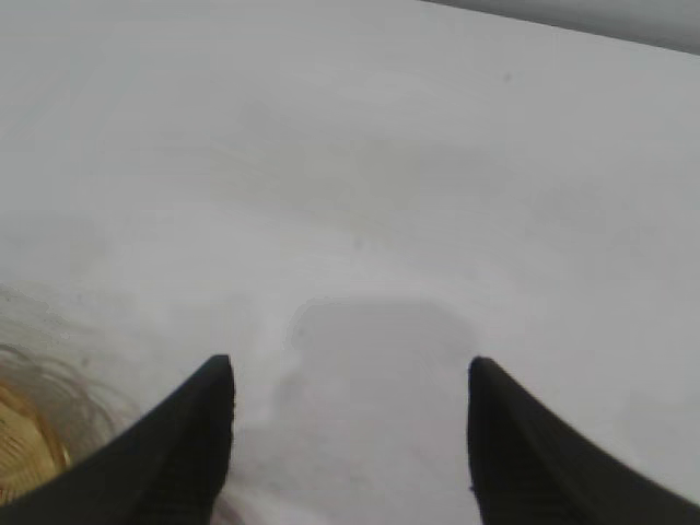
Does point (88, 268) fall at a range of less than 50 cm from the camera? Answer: Yes
